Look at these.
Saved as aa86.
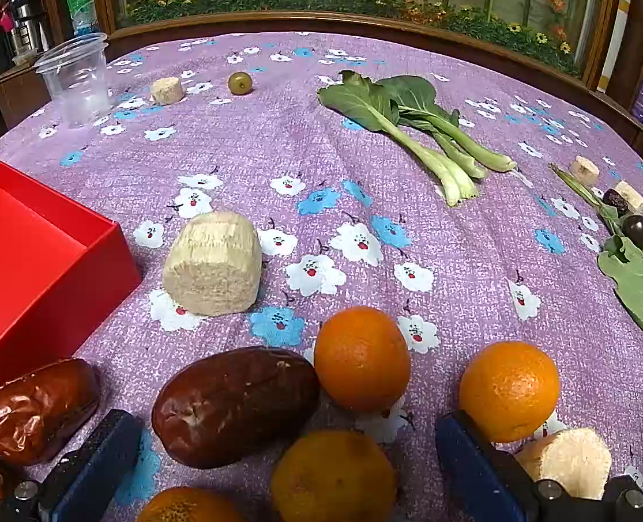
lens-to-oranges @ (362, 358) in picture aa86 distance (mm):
96
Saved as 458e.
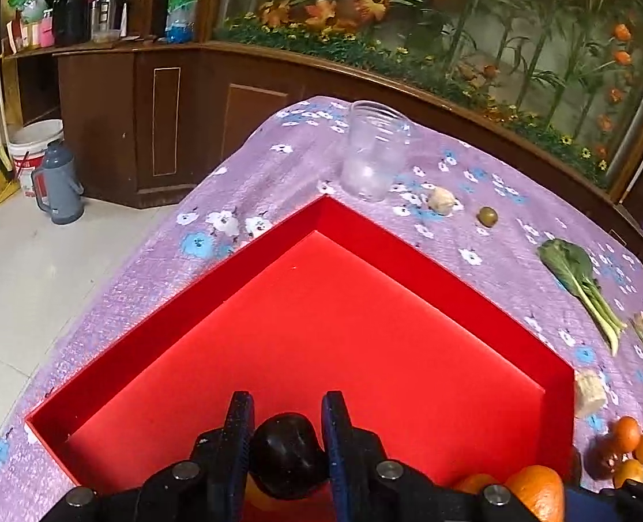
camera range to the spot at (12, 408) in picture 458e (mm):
666
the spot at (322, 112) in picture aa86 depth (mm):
270
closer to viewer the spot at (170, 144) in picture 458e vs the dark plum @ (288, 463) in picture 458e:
dark plum @ (288, 463) in picture 458e
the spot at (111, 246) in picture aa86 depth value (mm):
121
